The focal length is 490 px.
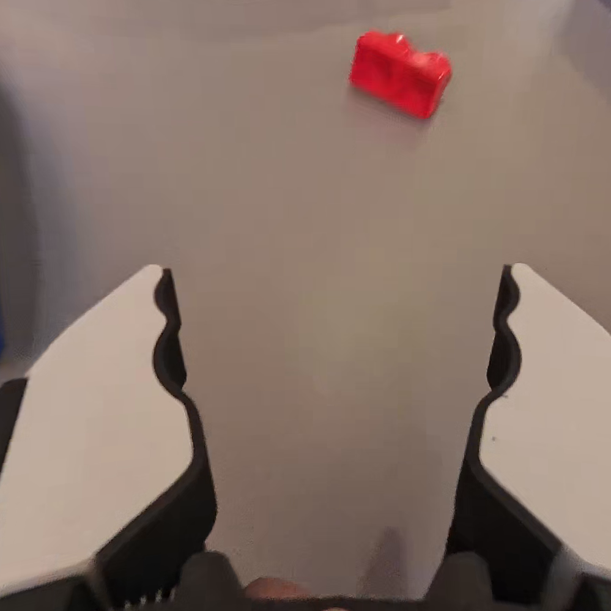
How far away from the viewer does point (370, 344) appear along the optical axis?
0.247m

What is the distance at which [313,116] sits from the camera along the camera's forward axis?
33.0 cm

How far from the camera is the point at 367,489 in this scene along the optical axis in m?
0.212

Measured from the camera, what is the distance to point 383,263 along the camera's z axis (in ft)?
0.895

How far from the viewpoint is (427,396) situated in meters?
0.234

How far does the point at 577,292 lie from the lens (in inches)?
10.61

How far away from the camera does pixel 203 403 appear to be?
22.8 centimetres

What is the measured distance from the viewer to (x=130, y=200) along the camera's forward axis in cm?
28.5

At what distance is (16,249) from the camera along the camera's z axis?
26.4cm
